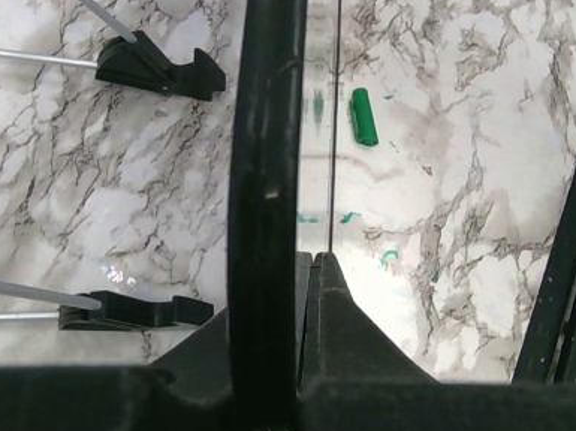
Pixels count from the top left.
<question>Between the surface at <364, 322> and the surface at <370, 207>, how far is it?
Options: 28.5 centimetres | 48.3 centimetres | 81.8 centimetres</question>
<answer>28.5 centimetres</answer>
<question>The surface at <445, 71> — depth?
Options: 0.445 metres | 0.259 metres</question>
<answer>0.445 metres</answer>
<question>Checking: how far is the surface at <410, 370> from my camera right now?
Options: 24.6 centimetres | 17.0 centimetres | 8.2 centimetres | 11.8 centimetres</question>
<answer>8.2 centimetres</answer>
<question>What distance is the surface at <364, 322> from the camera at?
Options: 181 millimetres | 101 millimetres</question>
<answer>101 millimetres</answer>
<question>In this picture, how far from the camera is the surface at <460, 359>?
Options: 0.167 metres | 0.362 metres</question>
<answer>0.362 metres</answer>
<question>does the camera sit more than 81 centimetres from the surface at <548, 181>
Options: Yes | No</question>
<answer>No</answer>
